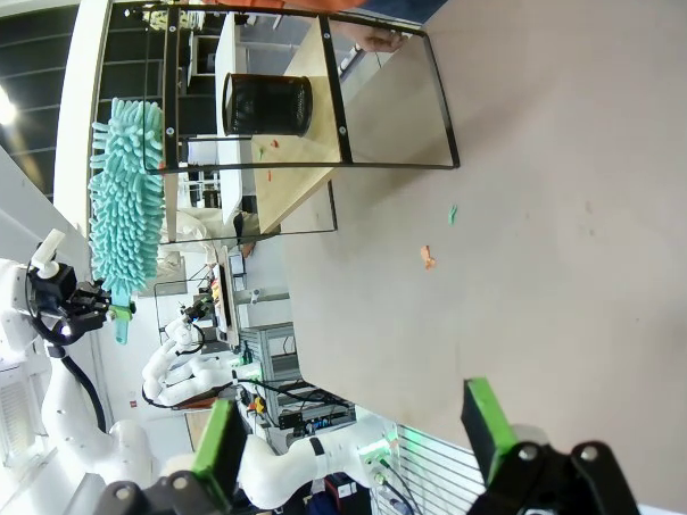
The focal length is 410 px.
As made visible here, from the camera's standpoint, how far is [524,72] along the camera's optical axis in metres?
0.371

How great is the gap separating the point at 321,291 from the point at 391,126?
46.6cm

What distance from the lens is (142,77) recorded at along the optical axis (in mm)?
5126

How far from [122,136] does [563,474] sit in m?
0.502

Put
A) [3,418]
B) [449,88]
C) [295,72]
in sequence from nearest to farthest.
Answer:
1. [449,88]
2. [295,72]
3. [3,418]

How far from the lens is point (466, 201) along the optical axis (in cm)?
48.4

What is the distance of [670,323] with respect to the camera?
25.5 cm

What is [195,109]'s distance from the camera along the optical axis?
5326mm

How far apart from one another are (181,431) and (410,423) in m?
5.645

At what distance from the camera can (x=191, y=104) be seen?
5.322 meters

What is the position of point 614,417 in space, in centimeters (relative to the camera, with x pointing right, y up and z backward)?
(25.4, -14.7, -30.2)

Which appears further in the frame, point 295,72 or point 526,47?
point 295,72

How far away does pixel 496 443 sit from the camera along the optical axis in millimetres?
108

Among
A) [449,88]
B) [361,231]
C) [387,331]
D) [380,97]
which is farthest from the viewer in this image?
[361,231]

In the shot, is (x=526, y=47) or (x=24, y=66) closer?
(x=526, y=47)

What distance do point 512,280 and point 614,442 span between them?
20.8 cm

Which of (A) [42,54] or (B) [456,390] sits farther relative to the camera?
(A) [42,54]

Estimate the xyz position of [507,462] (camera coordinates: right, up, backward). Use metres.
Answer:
(0.047, -0.058, -0.100)

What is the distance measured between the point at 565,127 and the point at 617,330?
0.637ft

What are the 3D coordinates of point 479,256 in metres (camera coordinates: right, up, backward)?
(0.163, 0.002, -0.473)

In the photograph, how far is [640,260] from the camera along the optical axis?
0.922 ft

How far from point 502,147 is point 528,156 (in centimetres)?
4.1

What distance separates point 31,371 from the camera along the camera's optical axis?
2.659 m
